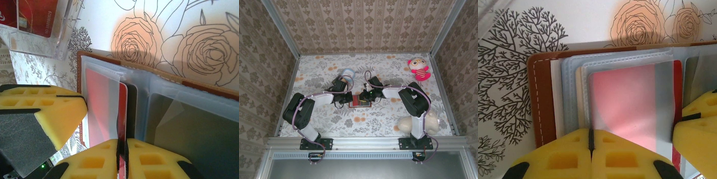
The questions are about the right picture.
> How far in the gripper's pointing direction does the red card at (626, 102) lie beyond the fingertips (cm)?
1.0
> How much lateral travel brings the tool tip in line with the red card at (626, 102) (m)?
0.017 right
